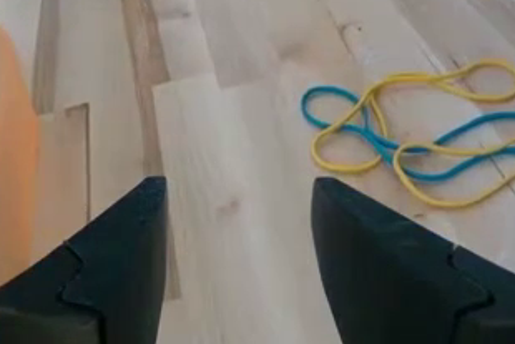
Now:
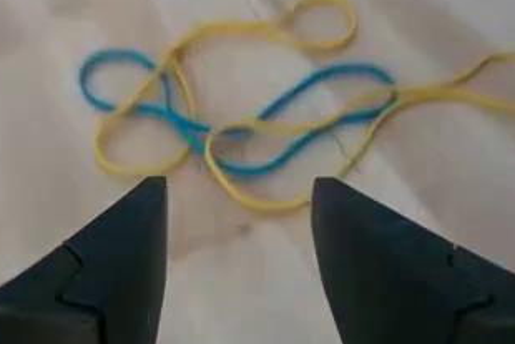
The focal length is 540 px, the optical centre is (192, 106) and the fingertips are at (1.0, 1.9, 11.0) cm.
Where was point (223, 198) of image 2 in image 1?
[405, 194]
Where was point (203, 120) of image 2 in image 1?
[392, 140]
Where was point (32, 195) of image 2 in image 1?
[268, 176]
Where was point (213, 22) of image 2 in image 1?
[403, 73]
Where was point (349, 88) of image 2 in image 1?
[511, 130]
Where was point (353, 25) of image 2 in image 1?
out of view
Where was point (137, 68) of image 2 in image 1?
[343, 101]
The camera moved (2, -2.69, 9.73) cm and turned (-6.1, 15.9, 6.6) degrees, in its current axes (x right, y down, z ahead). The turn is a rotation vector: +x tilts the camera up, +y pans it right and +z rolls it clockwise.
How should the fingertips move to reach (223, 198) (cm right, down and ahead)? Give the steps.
Same point in image 1: (405, 194)
Lens distortion: small
With the camera's turn undone = (405, 194) rotated by (6.1, -15.9, -6.6) degrees = (249, 117)
Parallax in y = 117 - 198 = -81 px
Pixels from centre = 117 - 106 = 11 px
Depth = (focal length * move down - pixels from centre * move ahead) / parallax = (540 * (-2.69) - 11 * 9.73) / (-81) = (-1452.6 - 107.03) / (-81) = -1559.63 / (-81) = 19.3 cm
Right of the camera = (x - centre x) * depth / focal length = (223 - 192) * 19.3 / 540 = 1.1 cm
Down from the camera = (y - centre y) * depth / focal length = (198 - 106) * 19.3 / 540 = 3.3 cm
From the fingertips = (right, down, depth) - fingertips = (1.1, 3.3, 19.3) - (1.0, 1.9, 11.0) = (0.1, 1.4, 8.3) cm
Would closing now pinch that exact spot? no
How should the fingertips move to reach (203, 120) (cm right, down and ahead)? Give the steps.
Same point in image 1: (392, 140)
Lens distortion: small
With the camera's turn undone = (392, 140) rotated by (6.1, -15.9, -6.6) degrees = (233, 68)
Parallax in y = 68 - 120 = -52 px
Pixels from centre = 68 - 106 = -38 px
Depth = (focal length * move down - pixels from centre * move ahead) / parallax = (540 * (-2.69) - (-38) * 9.73) / (-52) = (-1452.6 - (-369.74)) / (-52) = -1082.86 / (-52) = 20.8 cm
Right of the camera = (x - centre x) * depth / focal length = (203 - 192) * 20.8 / 540 = 0.4 cm
Down from the camera = (y - centre y) * depth / focal length = (120 - 106) * 20.8 / 540 = 0.5 cm
From the fingertips = (right, down, depth) - fingertips = (0.4, 0.5, 20.8) - (1.0, 1.9, 11.0) = (-0.6, -1.4, 9.8) cm
Would closing now pinch that exact spot? no
